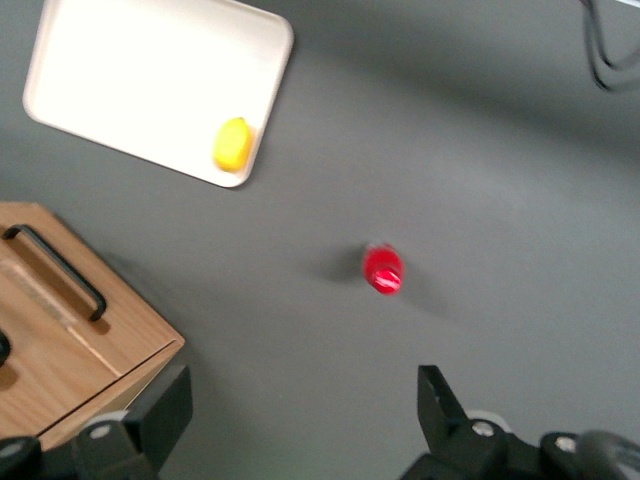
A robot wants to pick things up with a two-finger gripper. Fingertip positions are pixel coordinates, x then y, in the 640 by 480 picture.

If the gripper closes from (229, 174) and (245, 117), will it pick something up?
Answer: Yes

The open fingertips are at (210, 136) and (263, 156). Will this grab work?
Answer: Yes

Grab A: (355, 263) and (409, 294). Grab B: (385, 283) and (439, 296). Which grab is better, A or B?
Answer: A

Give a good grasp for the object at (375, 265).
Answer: [[359, 282], [407, 265]]

